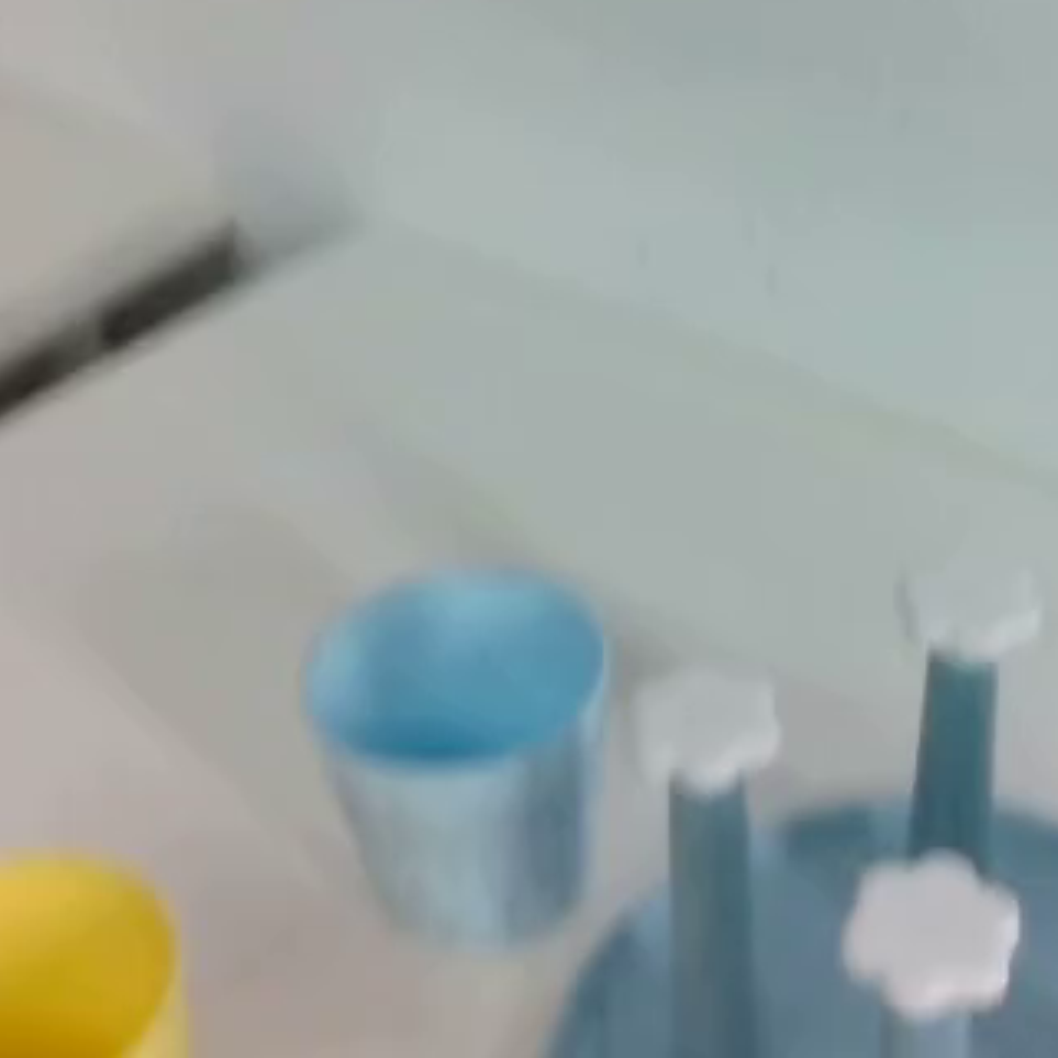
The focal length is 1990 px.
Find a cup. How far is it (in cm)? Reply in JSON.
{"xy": [453, 687], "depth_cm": 54.3}
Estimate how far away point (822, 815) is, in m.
0.577
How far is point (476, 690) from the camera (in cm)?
54.4
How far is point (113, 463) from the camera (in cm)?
73.2
